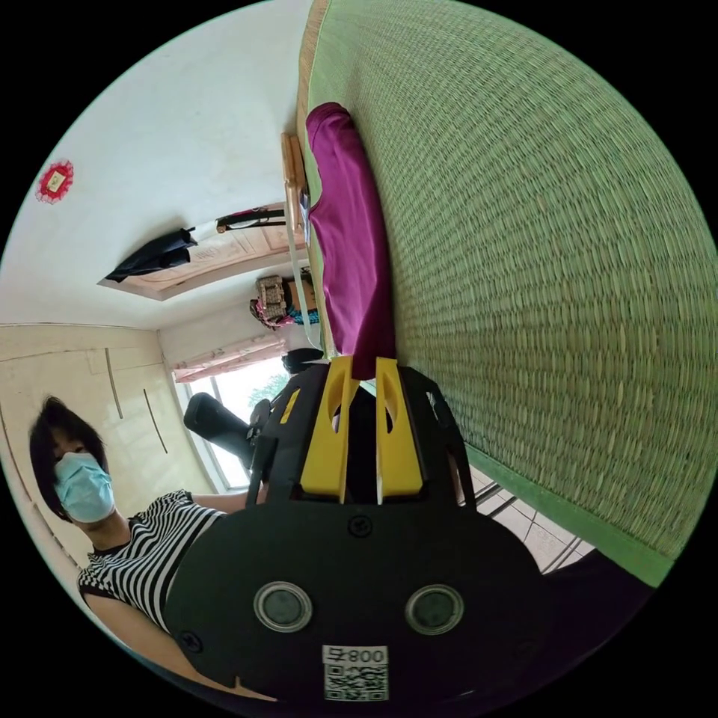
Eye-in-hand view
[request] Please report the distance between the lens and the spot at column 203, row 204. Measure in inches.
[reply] 33.3
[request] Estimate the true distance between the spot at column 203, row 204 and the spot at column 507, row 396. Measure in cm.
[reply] 161.8
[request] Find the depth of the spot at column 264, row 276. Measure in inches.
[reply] 94.2
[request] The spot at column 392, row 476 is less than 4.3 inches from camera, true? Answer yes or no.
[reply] Yes
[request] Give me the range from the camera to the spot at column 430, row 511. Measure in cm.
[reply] 4.7
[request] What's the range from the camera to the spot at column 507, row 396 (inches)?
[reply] 3.3
